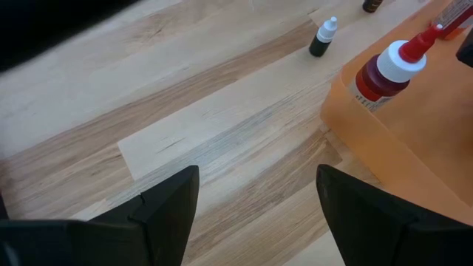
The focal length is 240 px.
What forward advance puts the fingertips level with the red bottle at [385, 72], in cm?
Close to 8.3 centimetres.

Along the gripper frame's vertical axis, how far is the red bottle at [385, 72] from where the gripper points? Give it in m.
It's 0.040 metres up.

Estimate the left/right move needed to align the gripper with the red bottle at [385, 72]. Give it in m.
I'd say 0.097 metres right.

